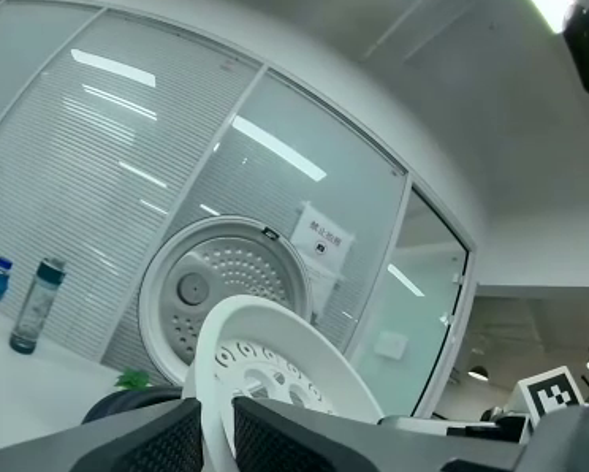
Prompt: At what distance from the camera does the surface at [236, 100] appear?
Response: 4 feet

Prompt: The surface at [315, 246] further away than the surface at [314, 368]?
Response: yes

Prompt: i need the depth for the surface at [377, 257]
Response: 5 feet

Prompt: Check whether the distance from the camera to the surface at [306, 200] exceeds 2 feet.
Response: yes

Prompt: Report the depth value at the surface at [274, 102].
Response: 4 feet

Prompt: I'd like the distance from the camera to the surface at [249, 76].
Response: 4 feet

